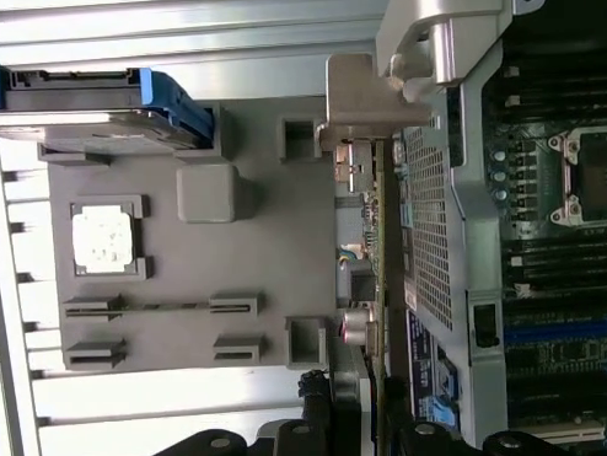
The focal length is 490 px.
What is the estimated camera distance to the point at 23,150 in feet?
1.27

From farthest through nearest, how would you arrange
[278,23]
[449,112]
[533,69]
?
[278,23] > [533,69] > [449,112]

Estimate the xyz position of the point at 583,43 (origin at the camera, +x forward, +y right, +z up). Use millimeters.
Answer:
(326, 192, 127)

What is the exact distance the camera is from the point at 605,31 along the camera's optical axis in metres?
0.30

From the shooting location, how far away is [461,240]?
0.710 feet

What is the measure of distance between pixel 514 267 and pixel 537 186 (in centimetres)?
6.5

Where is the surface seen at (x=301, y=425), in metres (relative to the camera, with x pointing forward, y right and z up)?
(0.109, 0.000, -0.046)

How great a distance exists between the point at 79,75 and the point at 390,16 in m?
0.16

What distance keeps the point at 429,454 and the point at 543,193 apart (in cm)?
31.2

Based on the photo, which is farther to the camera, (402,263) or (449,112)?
(402,263)

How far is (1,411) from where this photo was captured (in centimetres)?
40.0

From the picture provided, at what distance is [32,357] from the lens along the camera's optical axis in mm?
397

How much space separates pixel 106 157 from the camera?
37.1cm

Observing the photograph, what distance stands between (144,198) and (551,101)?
0.31m

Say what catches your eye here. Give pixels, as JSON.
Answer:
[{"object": "gpu", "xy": [379, 258]}]

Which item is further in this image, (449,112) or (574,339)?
(574,339)

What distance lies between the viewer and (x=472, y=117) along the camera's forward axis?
226 millimetres

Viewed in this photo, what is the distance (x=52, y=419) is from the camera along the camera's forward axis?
0.40 meters
